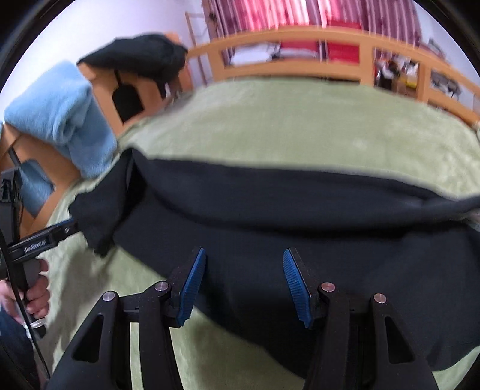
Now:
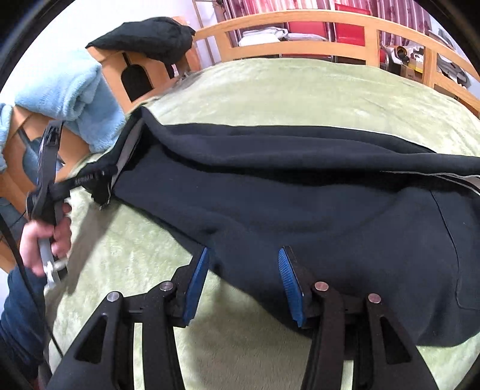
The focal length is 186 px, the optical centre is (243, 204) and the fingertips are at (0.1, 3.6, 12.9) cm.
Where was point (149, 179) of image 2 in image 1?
[146, 225]
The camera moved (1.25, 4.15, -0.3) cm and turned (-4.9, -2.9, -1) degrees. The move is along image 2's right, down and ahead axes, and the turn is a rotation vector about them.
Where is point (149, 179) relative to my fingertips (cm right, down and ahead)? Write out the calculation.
In image 1: (146, 225)
Lens distortion: too large to triangulate
Depth by eye ≈ 24.6 cm
Right of the camera ≈ -13.9 cm
Down from the camera ≈ -3.7 cm
From the fingertips = (right, down, depth) − fingertips = (-13.9, -3.7, 24.6) − (0.1, 3.6, 12.9) = (-14.0, -7.3, 11.7) cm
Between the fingers? no
